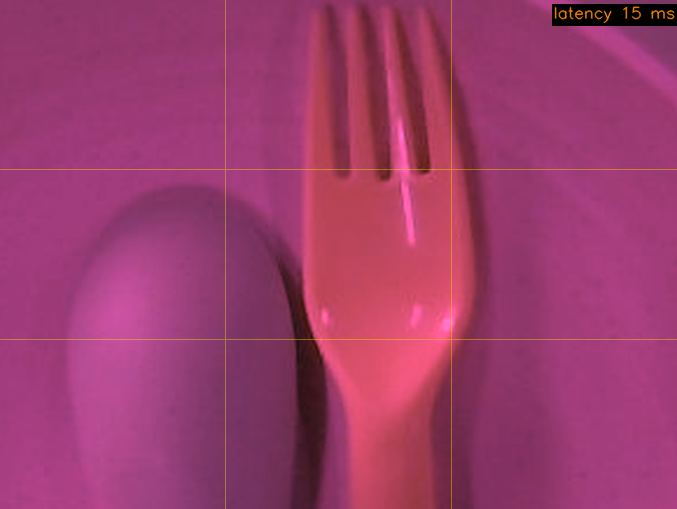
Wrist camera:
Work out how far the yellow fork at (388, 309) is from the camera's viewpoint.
0.159 m
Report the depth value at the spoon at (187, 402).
0.158 m
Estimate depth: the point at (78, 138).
0.169 m
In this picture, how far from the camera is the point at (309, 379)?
0.168 m
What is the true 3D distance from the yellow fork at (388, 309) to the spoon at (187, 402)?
0.032 m
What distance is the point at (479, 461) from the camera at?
0.163 m
